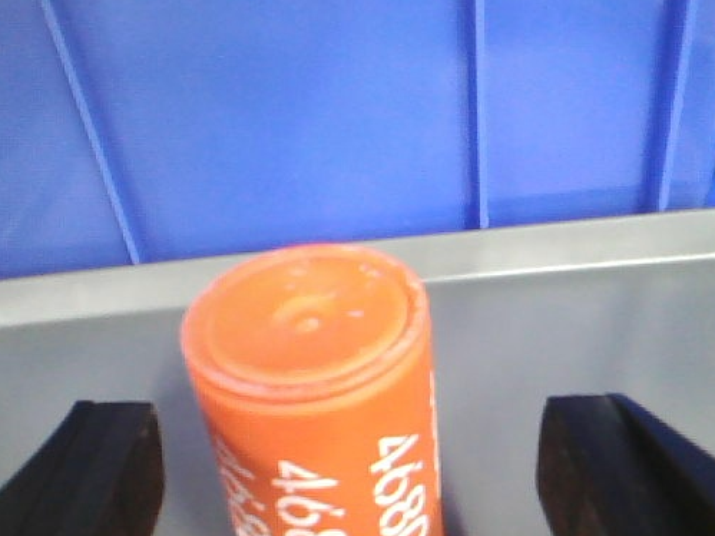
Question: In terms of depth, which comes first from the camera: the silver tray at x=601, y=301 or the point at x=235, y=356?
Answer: the point at x=235, y=356

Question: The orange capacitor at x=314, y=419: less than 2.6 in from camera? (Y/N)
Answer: N

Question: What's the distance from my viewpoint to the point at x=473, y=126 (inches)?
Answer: 10.3 in

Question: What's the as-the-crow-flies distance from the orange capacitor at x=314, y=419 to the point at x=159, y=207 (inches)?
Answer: 7.2 in

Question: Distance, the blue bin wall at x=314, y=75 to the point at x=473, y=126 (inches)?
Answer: 2.4 in

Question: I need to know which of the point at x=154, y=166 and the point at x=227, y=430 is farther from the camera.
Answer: the point at x=154, y=166

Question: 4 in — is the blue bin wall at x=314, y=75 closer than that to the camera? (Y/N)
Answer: N

